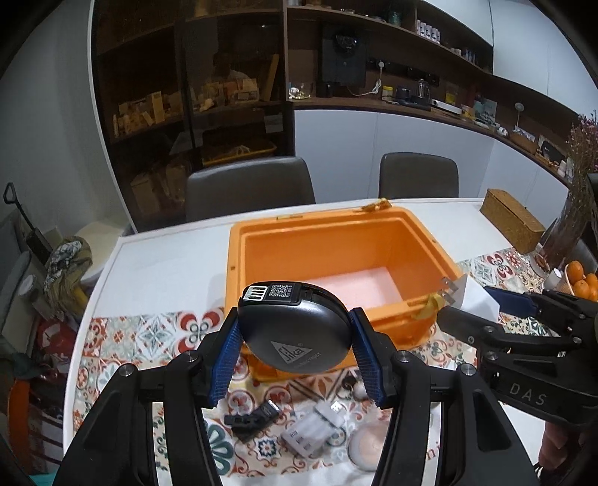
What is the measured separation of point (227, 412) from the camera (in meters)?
0.26

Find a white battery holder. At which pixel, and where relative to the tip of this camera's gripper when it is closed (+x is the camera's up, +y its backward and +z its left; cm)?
(312, 430), offset (-19.5, -10.5, -2.2)

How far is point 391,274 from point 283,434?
334 mm

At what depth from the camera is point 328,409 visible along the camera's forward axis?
0.819 feet

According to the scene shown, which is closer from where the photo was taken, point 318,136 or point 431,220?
point 431,220

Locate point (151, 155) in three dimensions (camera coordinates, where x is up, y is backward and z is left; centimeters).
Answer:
(55.5, -102.2, 81.3)

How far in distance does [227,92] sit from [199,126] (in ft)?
1.19

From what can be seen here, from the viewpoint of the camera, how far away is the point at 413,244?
333 millimetres

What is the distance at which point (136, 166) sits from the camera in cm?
94.8

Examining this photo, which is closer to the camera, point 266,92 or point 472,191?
point 266,92

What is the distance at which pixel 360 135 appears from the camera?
90.8 cm

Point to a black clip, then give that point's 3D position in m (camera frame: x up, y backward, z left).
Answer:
(252,421), at (-0.199, -0.218, 0.052)

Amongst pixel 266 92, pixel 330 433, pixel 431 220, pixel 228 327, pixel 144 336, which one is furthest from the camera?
pixel 266 92

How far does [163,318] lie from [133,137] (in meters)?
1.07

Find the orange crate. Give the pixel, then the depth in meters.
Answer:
(419, 239), 0.320 meters

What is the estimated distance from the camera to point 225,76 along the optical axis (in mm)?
886

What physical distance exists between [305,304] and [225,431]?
0.28 metres

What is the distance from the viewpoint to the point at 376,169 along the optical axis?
1.04 meters

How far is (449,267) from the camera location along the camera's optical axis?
0.848ft

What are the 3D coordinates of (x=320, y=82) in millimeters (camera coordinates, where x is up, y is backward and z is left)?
(852, -906, -118)

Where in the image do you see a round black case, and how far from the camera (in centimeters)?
[295,333], 9.6 centimeters
